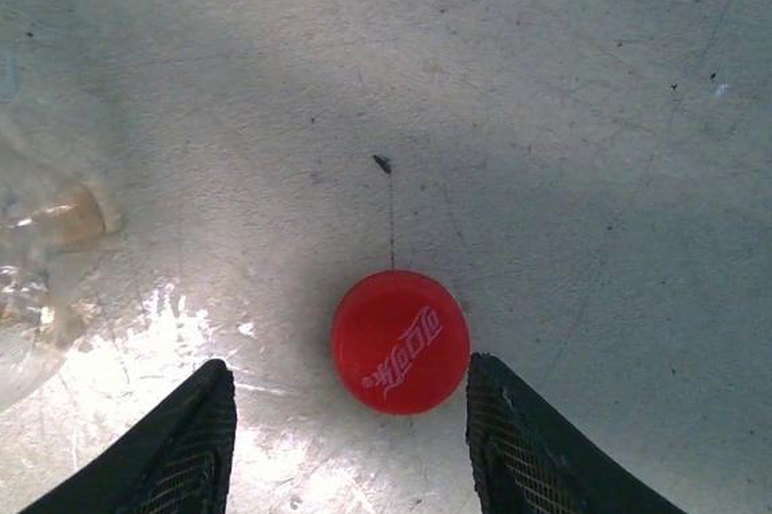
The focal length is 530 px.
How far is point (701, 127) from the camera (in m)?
0.116
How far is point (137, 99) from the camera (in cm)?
12.0
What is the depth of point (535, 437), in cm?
6.4
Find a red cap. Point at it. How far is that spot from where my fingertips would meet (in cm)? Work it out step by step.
Where the fingertips would meet: at (352, 385), depth ≈ 9.6 cm
Red cap: at (399, 329), depth ≈ 11.0 cm
Forward = object depth - fingertip depth = 11.0 - 9.6 = 1.4 cm
Right of the fingertips ≈ 1.0 cm
Down from the fingertips ≈ -0.7 cm
Straight-line distance = √(forward² + right² + down²) = √(1.4² + 1.0² + (-0.7)²) = 1.9 cm
